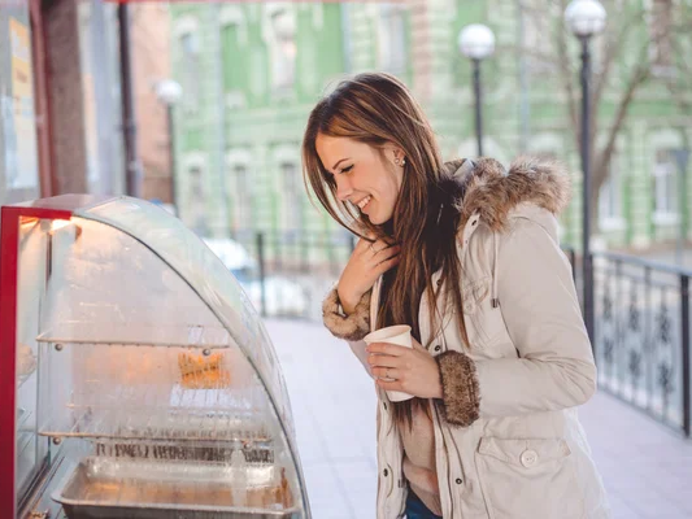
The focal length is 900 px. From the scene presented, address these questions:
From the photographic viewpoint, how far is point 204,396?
1947 mm

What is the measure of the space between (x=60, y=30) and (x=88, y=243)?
4.18m

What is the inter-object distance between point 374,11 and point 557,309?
821 inches

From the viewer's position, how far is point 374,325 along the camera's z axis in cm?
223

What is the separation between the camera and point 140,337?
6.37 ft

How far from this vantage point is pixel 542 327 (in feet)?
6.29

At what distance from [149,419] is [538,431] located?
0.86 metres

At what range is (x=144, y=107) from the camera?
28038mm

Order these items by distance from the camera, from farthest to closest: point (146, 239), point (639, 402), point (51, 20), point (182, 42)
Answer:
point (182, 42)
point (639, 402)
point (51, 20)
point (146, 239)

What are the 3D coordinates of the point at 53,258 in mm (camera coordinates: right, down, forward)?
(-633, -1, 1961)

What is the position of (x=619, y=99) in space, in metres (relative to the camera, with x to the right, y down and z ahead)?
(6.75, -3.95, 22.24)

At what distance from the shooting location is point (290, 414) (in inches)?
79.9

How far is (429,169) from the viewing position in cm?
215

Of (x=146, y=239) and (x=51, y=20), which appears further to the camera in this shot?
(x=51, y=20)

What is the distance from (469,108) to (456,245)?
19503 millimetres

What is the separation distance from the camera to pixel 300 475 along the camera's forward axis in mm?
1920

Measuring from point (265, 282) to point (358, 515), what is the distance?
9.66 m

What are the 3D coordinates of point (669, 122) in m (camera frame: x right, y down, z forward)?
(8.30, -3.52, 23.17)

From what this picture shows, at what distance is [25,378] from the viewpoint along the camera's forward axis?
189cm

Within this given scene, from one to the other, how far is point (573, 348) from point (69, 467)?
115 cm

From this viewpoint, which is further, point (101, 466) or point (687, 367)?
point (687, 367)

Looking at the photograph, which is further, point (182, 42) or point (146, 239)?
point (182, 42)

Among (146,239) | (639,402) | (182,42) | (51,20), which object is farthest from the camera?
(182,42)
